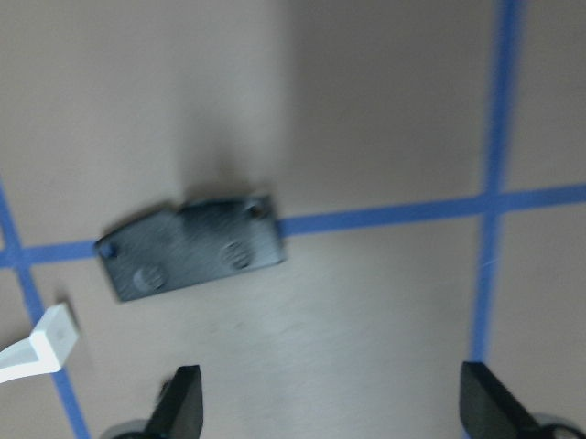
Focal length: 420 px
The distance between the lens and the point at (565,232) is 21.6 cm.
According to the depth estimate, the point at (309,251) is 21.9 cm from the camera.
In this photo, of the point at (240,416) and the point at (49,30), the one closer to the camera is the point at (49,30).
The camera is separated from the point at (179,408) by 11.8 cm.
